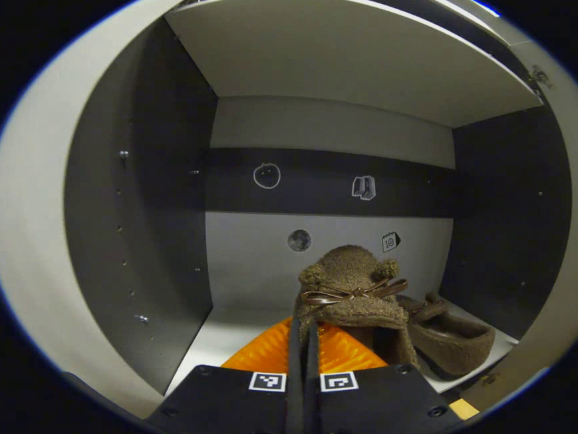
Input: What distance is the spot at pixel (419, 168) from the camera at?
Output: approx. 34.2 cm
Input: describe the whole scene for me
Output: A wide-angle wrist view looks into a cabinet compartment with dark side walls and a pale back crossed by a dark band. The gripper, with orange fingers and black-and-white markers, is in front of a fuzzy brown shoe with a bow, and another brown shoe sits to its right. A few small drawings or stickers are on the back wall.
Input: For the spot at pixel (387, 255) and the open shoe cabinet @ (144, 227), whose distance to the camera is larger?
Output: the spot at pixel (387, 255)
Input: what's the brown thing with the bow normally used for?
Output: It looks like a soft shoe or slipper, worn to keep a foot warm and covered.
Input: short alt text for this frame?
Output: Gripper at brown shoes inside a cabinet
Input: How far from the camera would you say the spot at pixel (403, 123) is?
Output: approx. 33.0 cm
